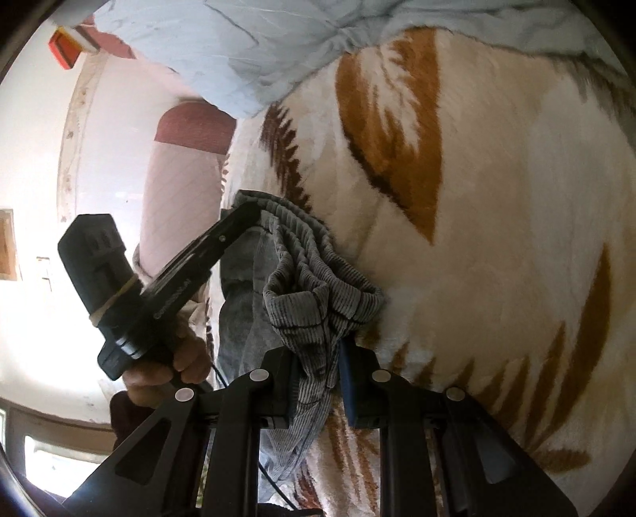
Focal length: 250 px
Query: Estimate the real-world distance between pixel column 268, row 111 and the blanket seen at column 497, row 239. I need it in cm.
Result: 29.6 cm
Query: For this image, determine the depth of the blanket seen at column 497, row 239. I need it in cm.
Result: 6.4 cm
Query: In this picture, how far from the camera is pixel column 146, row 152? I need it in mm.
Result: 573 mm
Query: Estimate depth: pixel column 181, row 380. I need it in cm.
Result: 15.9 cm
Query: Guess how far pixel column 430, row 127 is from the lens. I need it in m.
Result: 0.084 m
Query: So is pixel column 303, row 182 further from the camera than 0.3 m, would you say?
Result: no
